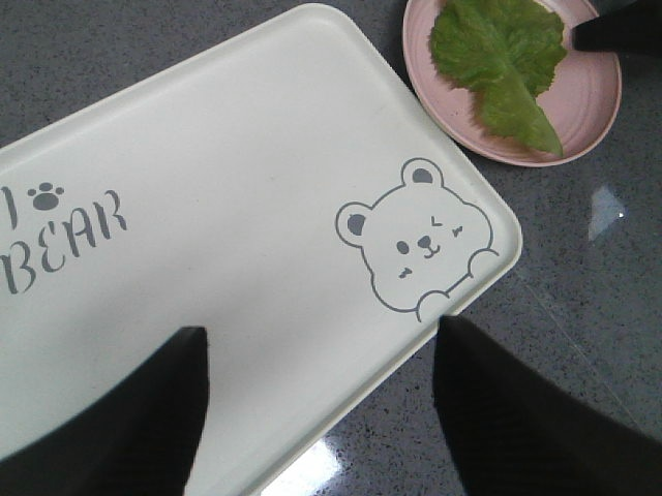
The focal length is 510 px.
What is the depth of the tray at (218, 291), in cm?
34.0
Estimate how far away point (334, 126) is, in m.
0.399
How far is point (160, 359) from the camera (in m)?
0.096
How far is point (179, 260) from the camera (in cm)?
34.0
